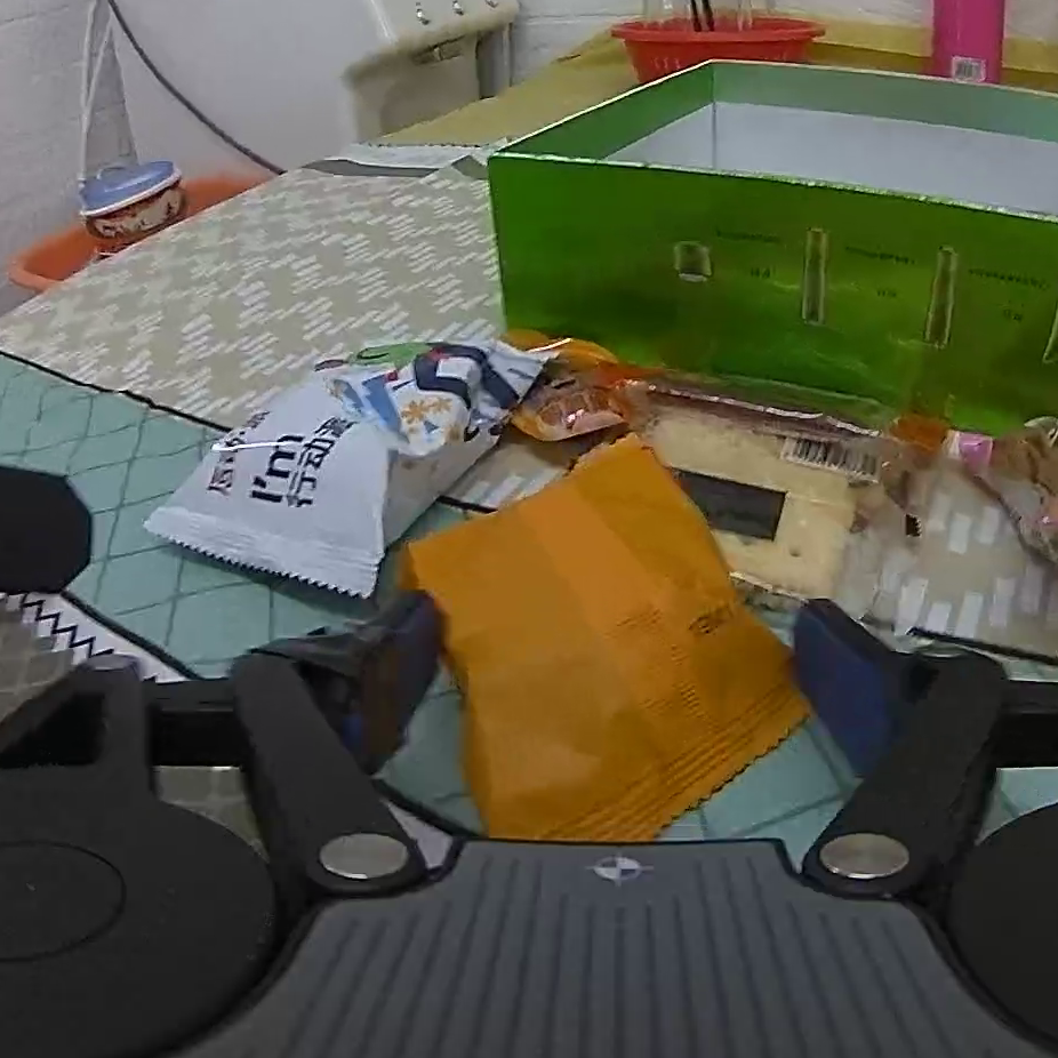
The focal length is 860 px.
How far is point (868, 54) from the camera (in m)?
0.724
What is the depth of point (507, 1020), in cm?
4.1
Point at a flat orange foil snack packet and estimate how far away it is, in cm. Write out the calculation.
Position in the image: (617, 630)
Edges: (462, 726), (735, 587)
Size in pixels = sqrt((735 - 462)^2 + (726 - 587)^2) = 306 px
Real size ≈ 5.6 cm
Depth = focal length * real size / size in pixels = 860 * 5.6 / 306 = 15.7 cm
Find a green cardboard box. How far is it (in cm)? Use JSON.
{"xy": [938, 296], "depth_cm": 22.1}
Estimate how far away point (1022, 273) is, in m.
0.206
